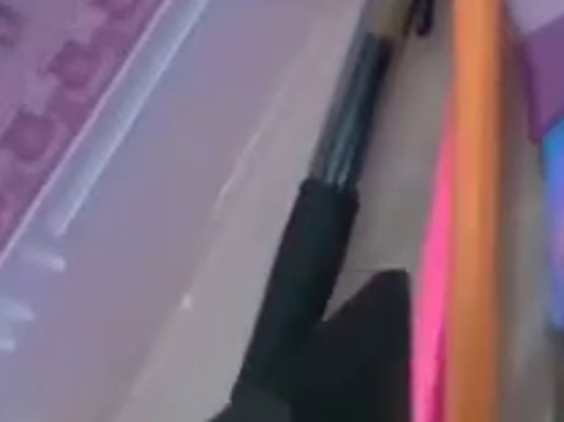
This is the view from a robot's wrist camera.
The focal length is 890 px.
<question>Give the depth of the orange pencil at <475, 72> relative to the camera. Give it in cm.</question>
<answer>13.6 cm</answer>
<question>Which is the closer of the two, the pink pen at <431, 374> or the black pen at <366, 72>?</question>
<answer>the pink pen</answer>
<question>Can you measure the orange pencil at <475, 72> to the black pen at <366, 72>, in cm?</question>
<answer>2.7 cm</answer>
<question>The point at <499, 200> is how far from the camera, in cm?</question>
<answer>14.4 cm</answer>
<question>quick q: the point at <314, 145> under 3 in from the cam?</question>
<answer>no</answer>
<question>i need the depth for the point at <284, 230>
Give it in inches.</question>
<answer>6.0 in</answer>
